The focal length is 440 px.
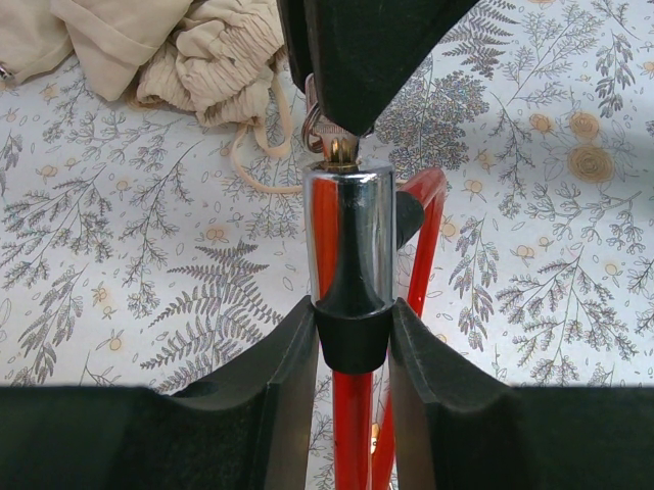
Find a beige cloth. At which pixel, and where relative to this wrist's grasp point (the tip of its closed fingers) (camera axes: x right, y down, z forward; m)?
[131,52], offset (-0.171, -0.180, 0.227)

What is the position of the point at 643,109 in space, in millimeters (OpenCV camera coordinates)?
(291, -125, 380)

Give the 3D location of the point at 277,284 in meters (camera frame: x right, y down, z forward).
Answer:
(-0.037, 0.030, 0.339)

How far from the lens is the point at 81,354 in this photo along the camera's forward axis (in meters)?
0.330

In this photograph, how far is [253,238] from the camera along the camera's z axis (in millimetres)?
356

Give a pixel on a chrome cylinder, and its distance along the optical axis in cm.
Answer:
(351, 230), 11.2 cm

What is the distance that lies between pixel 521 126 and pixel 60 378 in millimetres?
419

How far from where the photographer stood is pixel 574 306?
1.035 ft

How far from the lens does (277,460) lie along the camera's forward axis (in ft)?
0.227

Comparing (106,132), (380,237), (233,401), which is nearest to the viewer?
(233,401)

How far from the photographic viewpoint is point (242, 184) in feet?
1.234

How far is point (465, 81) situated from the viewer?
0.404 m

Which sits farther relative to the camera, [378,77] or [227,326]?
[227,326]

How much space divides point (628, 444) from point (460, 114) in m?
0.396

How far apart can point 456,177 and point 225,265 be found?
0.665 ft

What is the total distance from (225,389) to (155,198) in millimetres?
333

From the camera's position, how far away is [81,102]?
0.422 metres

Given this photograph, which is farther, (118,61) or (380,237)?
(118,61)

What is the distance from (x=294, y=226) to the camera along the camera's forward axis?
35.8 cm
